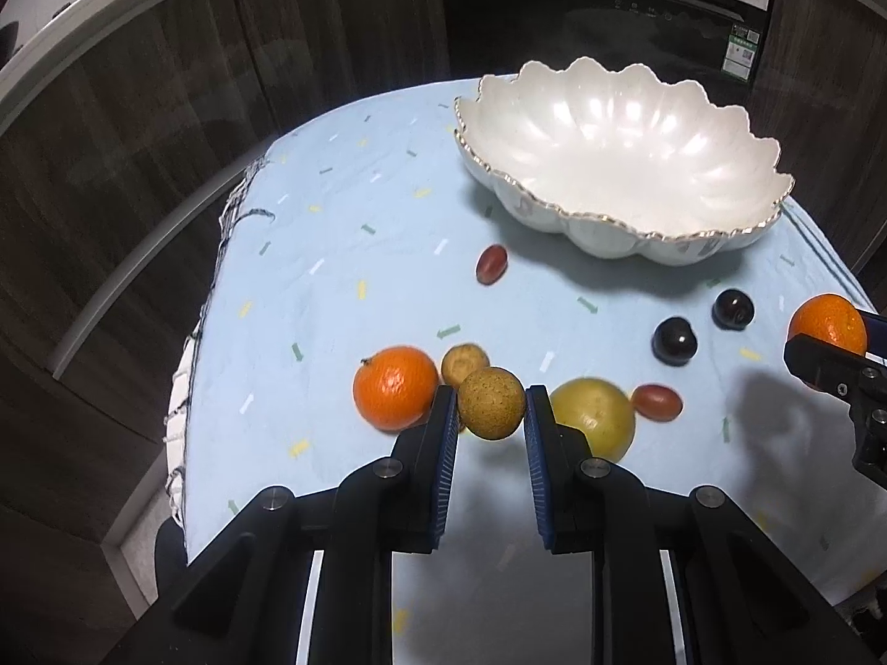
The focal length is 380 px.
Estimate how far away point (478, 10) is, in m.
0.561
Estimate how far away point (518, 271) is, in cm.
25.7
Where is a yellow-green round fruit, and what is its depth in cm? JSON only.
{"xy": [589, 405], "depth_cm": 15.5}
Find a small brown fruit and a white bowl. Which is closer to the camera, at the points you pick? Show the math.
Small brown fruit: pixel (465, 358), depth ≈ 19.5 cm
White bowl: pixel (626, 163), depth ≈ 32.2 cm
Depths: 19.5 < 32.2
Answer: small brown fruit
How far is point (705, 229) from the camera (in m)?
0.257
